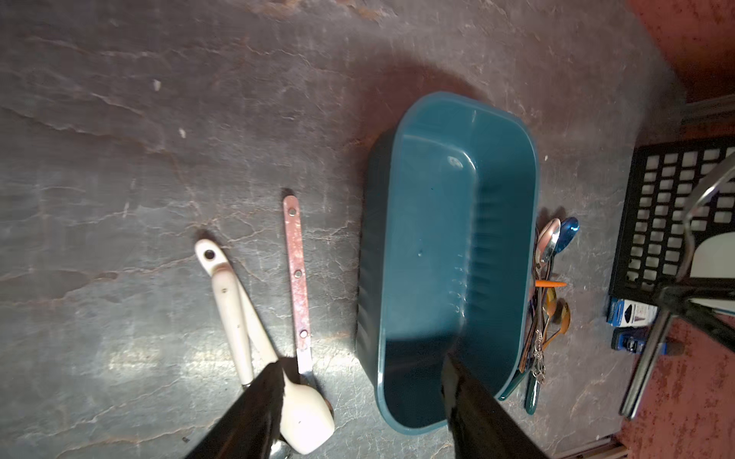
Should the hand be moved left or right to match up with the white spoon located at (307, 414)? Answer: left
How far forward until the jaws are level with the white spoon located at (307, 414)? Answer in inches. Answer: 2
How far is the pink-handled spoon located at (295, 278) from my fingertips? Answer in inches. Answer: 5
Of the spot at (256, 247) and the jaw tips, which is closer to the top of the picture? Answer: the spot at (256, 247)
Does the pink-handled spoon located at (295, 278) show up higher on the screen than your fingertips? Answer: yes
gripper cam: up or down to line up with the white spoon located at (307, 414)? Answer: down
